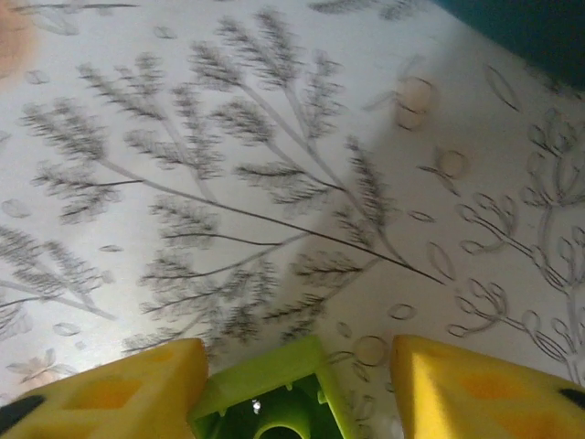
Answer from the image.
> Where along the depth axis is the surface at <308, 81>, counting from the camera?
around 9.3 centimeters
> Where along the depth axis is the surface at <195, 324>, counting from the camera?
around 10.0 centimeters
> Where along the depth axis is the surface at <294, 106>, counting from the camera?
around 9.4 centimeters
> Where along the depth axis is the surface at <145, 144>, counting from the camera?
around 9.7 centimeters
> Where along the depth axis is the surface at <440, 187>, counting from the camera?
around 9.4 centimeters
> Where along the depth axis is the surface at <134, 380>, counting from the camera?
around 6.9 centimeters
